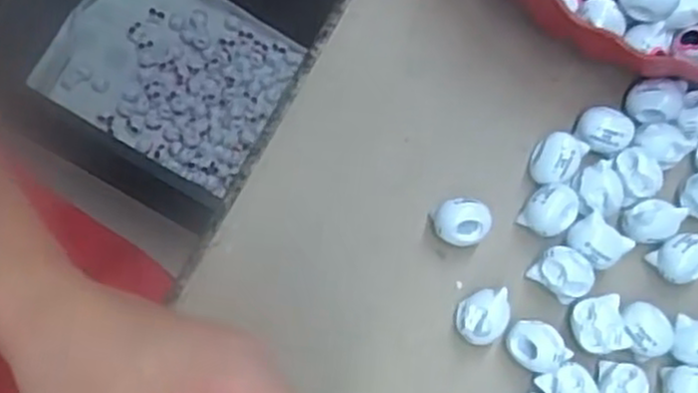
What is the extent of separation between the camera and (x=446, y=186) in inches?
14.60

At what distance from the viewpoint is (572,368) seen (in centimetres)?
33.7

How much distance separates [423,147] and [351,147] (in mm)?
35

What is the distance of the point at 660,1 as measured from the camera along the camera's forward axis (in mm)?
372

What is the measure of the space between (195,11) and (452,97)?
0.841m

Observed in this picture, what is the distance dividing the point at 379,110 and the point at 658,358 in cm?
17.5

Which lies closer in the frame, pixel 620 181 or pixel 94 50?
pixel 620 181

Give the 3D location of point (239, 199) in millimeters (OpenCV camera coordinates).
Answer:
(-52, 2, 348)

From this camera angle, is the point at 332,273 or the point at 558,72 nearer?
the point at 332,273

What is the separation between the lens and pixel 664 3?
0.372 metres

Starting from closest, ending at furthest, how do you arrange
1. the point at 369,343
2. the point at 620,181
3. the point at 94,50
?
the point at 369,343
the point at 620,181
the point at 94,50

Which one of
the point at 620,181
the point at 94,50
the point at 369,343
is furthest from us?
the point at 94,50

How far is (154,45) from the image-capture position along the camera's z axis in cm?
112.8

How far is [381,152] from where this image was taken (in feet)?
1.220

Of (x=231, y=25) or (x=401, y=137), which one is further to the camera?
(x=231, y=25)

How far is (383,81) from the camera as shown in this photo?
0.383 meters

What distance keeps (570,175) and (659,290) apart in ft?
0.235

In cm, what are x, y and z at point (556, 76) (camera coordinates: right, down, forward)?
(10.2, -5.8, 39.7)

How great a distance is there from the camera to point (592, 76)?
400mm

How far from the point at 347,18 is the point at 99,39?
0.832 m

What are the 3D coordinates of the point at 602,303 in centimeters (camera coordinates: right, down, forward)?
(11.4, 5.0, 35.2)

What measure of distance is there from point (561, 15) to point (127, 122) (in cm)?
81.9

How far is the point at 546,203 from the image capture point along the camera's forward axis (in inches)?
14.30
